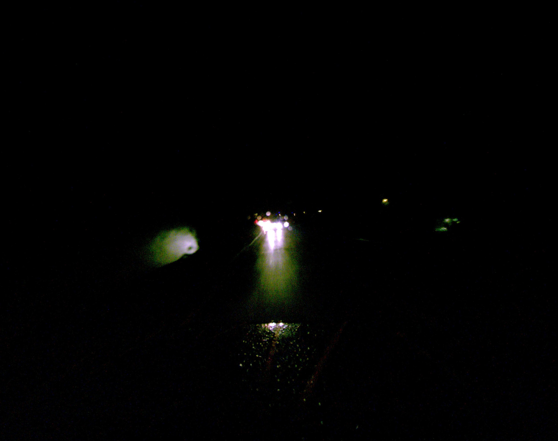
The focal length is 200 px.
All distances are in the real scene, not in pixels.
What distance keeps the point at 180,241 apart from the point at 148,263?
2.62 metres

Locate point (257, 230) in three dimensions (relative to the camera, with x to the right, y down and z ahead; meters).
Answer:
(-3.43, 1.20, 29.56)

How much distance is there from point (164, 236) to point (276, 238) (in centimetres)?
1187

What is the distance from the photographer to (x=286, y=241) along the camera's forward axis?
15.0 metres

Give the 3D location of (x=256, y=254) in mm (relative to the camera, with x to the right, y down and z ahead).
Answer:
(-1203, 1601, 9870)

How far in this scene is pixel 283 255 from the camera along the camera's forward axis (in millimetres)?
9431

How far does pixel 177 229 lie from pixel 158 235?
1525mm

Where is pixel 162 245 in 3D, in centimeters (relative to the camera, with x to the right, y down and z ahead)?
(-393, 76, 653)

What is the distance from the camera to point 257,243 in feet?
46.8

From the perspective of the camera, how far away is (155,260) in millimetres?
5969

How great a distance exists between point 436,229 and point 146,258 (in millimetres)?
76300

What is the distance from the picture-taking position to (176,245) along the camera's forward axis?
7670 mm

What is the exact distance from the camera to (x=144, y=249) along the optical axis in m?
5.49

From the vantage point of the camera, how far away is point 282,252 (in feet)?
32.9

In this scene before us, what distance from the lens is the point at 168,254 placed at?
268 inches

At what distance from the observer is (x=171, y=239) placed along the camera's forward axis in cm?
725
